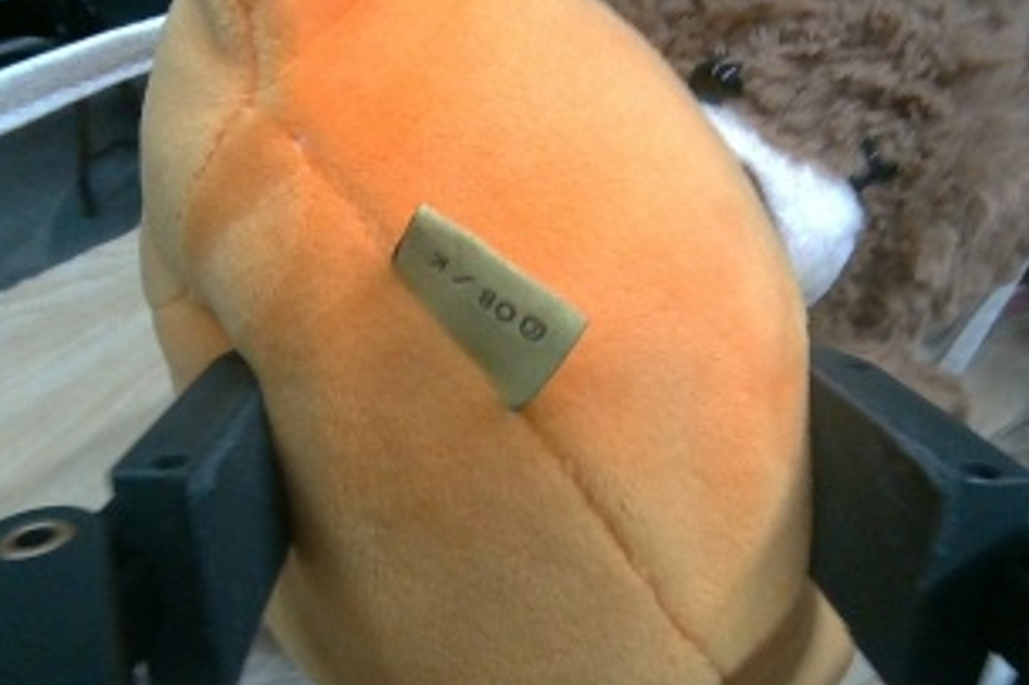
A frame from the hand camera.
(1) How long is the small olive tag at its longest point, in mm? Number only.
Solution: 21
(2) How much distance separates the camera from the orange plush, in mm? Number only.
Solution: 81
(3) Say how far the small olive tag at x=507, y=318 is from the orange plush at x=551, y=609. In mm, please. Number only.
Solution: 33
